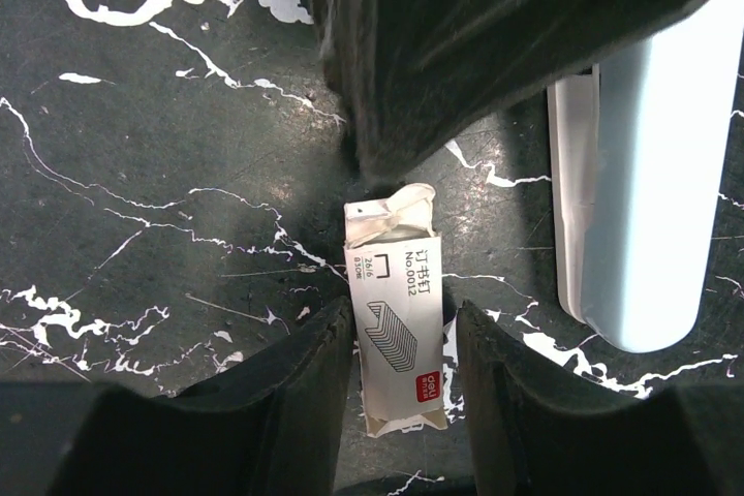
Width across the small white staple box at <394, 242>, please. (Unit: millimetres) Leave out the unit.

26

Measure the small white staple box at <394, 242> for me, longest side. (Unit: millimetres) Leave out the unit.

70

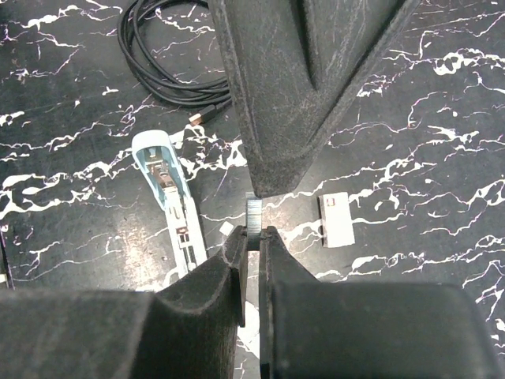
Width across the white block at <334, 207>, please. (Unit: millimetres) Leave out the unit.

30

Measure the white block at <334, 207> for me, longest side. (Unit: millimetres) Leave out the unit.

54

